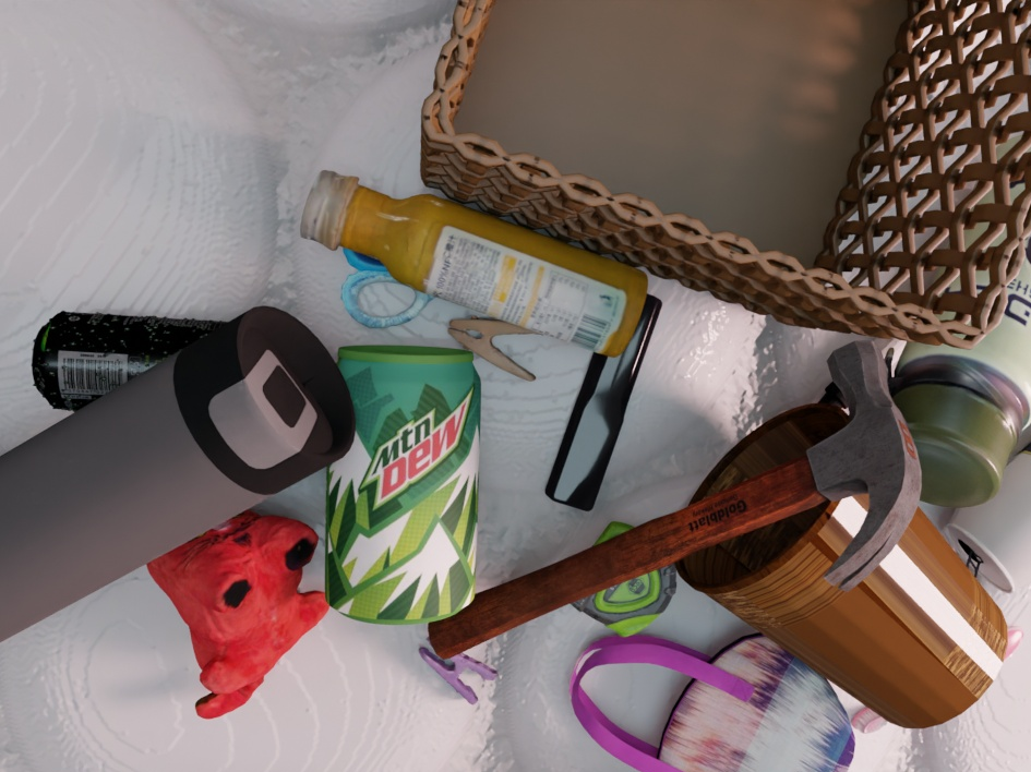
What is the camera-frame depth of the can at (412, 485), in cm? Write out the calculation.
Edge pixels: (406, 345), (398, 624)
Real size across the line of sight ≈ 15.5 cm
Apparent size = √((406 − 398)² + (624 − 345)²) = 279 px
Focal length ≈ 1000 px
Distance from the camera = focal length × real size / apparent size = 1000 × 15.5 / 279 = 55.6 cm
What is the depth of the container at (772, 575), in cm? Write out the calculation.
Edge pixels: (730, 450), (947, 721)
Real size across the line of sight ≈ 20.7 cm
Apparent size = √((947 − 730)² + (721 − 450)²) = 347 px
Distance from the camera = focal length × real size / apparent size = 1000 × 20.7 / 347 = 59.7 cm
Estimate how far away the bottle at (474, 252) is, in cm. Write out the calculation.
Edge pixels: (305, 204), (638, 322)
Real size across the line of sight ≈ 19.6 cm
Apparent size = √((638 − 305)² + (322 − 204)²) = 353 px
Distance from the camera = focal length × real size / apparent size = 1000 × 19.6 / 353 = 55.5 cm
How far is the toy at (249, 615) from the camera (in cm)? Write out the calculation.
Edge pixels: (193, 538), (248, 701)
Real size across the line of sight ≈ 9.7 cm
Apparent size = √((248 − 193)² + (701 − 538)²) = 172 px
Distance from the camera = focal length × real size / apparent size = 1000 × 9.7 / 172 = 56.4 cm
